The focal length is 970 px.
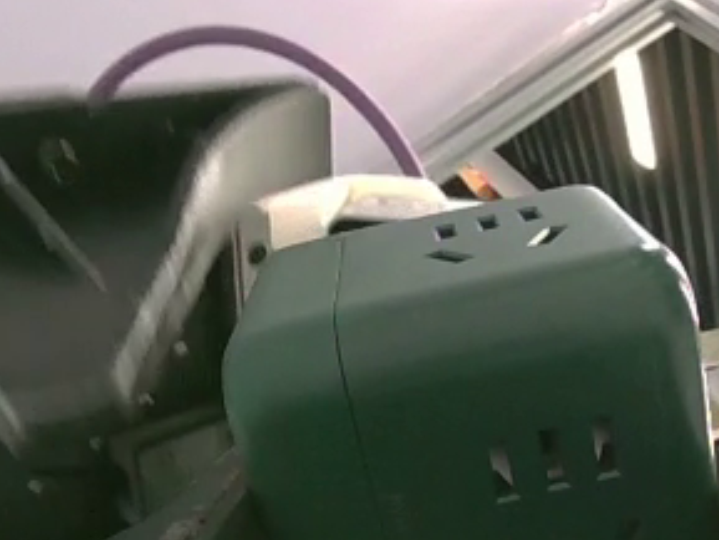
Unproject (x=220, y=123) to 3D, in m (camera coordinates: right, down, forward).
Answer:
(-0.027, -0.029, 0.200)

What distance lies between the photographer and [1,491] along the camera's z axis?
0.21 meters

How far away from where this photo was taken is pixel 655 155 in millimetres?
4100

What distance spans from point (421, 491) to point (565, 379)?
2.1 cm

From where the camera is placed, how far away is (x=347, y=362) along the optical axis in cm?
10.7

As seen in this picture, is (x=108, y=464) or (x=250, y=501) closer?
(x=250, y=501)

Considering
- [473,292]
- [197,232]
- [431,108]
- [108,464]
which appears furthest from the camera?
[431,108]

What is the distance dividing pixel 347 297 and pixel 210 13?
63.8 cm

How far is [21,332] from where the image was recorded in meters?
0.14

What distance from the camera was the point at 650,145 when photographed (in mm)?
4101

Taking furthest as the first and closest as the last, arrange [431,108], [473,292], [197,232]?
1. [431,108]
2. [197,232]
3. [473,292]

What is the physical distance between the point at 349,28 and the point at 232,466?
0.69 metres

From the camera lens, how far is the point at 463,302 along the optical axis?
108 mm

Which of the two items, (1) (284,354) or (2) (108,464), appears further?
(2) (108,464)

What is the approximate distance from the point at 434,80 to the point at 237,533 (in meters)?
0.77

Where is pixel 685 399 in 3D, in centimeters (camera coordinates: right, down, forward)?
(3.8, 1.5, 10.8)

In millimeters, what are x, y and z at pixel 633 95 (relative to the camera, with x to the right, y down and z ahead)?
(1159, -739, 4050)

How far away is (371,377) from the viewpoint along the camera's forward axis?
4.20 inches

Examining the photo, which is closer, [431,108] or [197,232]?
[197,232]

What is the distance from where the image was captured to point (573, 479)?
0.361ft

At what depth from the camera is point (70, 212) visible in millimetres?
177

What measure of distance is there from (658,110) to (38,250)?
4072 mm
